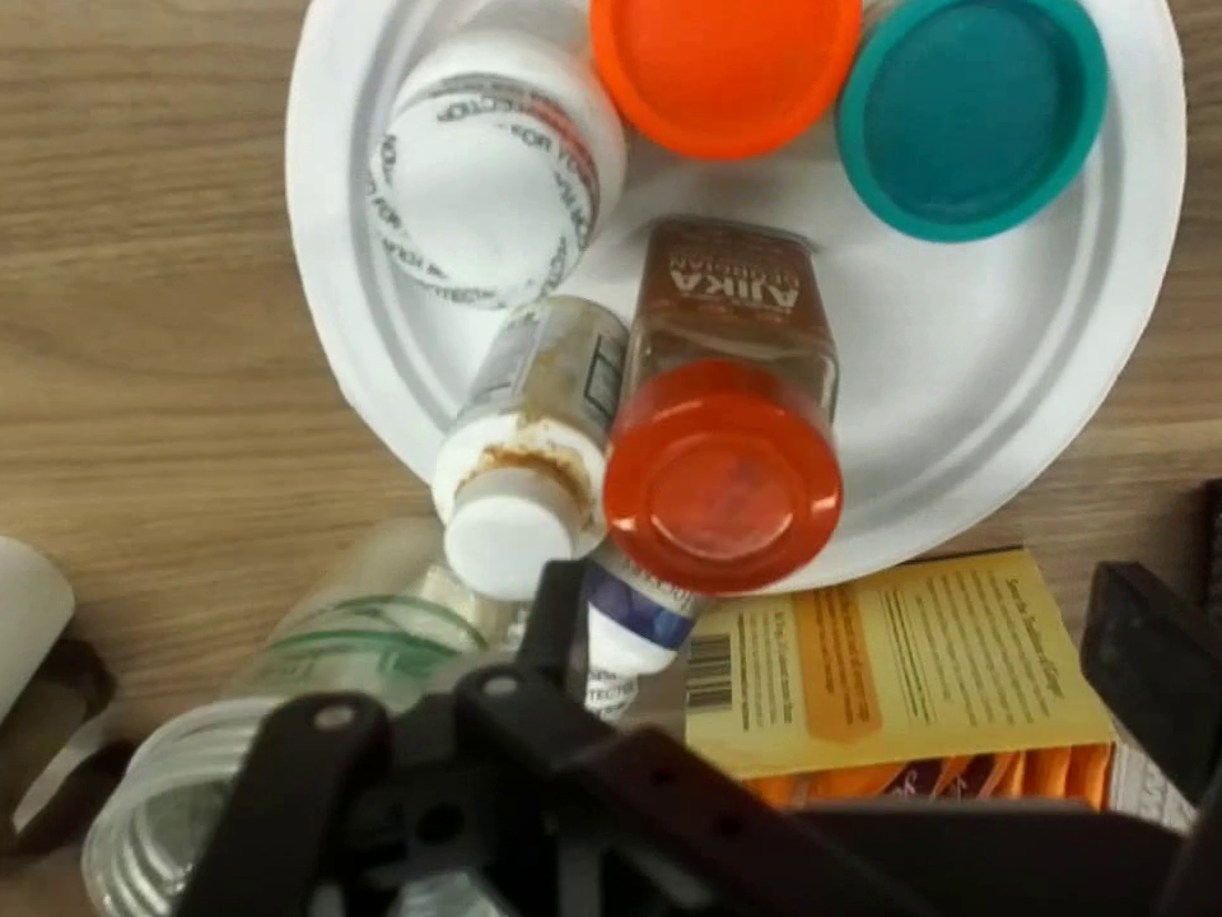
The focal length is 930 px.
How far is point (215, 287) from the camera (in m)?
0.268
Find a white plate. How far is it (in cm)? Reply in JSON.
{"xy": [992, 326], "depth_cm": 25.7}
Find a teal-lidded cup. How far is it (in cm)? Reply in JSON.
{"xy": [974, 97], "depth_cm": 18.0}
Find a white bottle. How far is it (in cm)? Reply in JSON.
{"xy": [516, 482], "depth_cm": 18.6}
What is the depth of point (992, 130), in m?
0.183
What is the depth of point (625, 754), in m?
0.094
